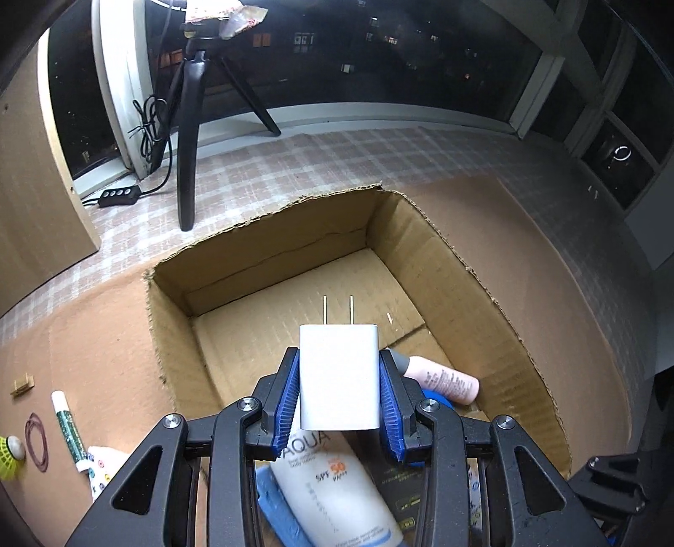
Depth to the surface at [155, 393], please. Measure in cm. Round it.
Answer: 14 cm
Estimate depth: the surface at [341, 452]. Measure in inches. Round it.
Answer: 5 in
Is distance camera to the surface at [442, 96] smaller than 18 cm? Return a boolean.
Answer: false
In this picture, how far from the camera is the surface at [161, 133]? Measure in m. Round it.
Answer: 0.20 m
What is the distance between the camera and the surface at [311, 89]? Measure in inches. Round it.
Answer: 12 in
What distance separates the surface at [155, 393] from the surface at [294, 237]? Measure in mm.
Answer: 149 mm
